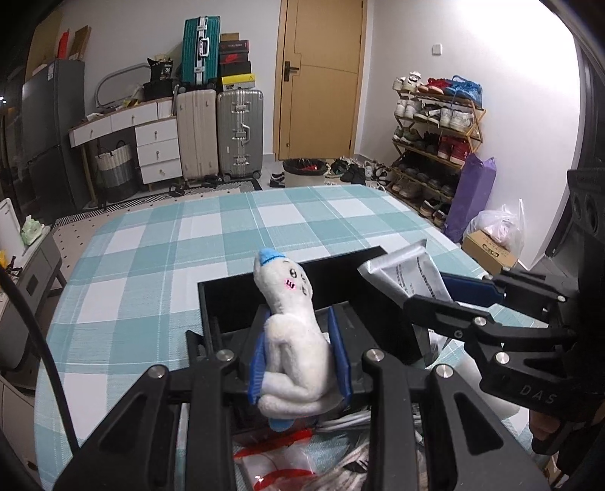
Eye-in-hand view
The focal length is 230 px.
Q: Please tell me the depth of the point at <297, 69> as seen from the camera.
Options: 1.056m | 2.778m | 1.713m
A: 1.713m
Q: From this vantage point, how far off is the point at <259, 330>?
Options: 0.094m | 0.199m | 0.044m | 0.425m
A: 0.094m
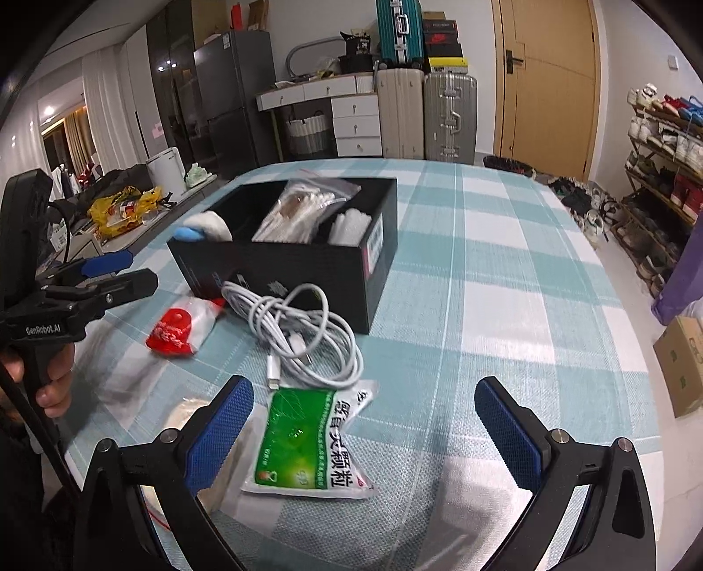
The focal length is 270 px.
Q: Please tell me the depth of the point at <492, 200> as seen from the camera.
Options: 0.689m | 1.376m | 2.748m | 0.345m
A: 0.345m
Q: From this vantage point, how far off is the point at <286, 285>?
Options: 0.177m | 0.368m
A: 0.177m
